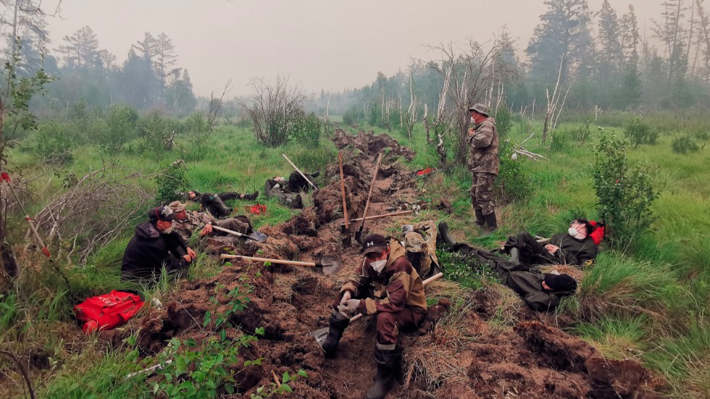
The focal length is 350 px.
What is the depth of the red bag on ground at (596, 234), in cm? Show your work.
Opposite edges: (596, 221), (597, 246)
Real size ≈ 32.7 cm
Size in the image = sqrt((597 - 596)^2 + (246 - 221)^2) = 25 px
Depth = focal length * real size / size in the image = 350 * 32.7 / 25 = 457.8 cm
